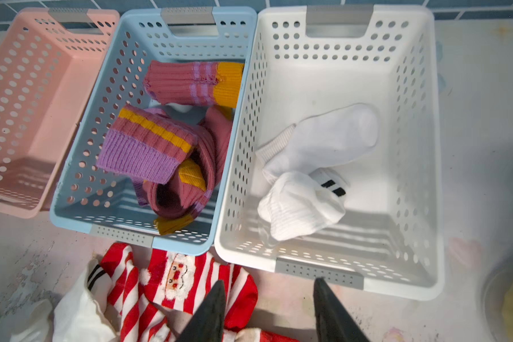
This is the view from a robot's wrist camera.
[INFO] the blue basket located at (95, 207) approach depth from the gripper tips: 6.4 inches
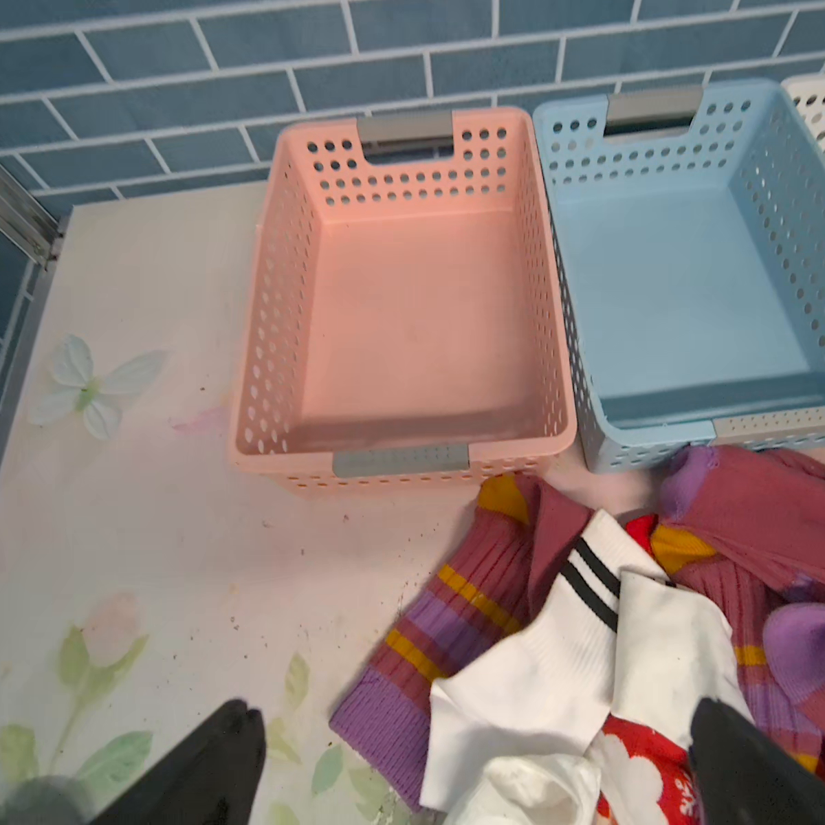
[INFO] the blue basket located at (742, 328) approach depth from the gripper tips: 12.7 inches
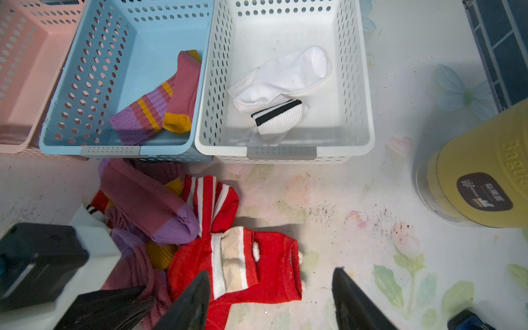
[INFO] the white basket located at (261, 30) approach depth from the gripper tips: 14.9 inches
